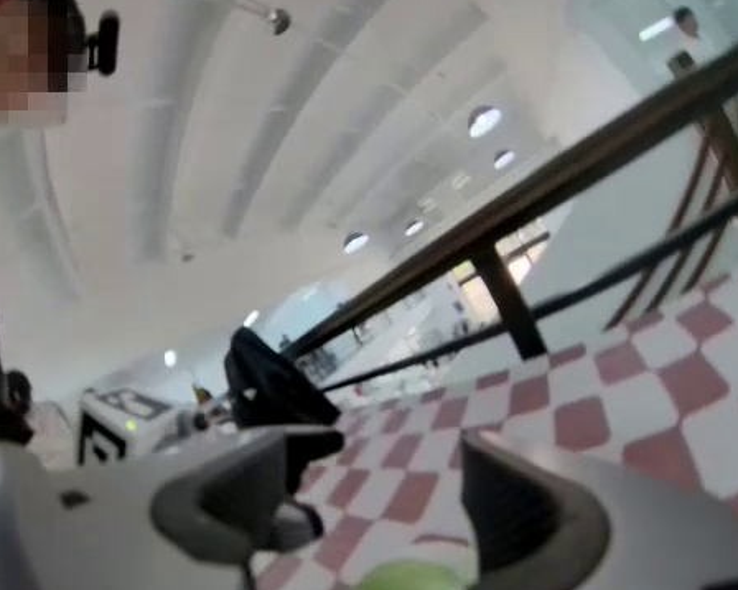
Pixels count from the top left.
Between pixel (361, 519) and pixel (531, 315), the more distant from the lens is pixel (531, 315).
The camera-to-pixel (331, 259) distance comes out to 232.5 in.
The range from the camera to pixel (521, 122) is 175.9 in.
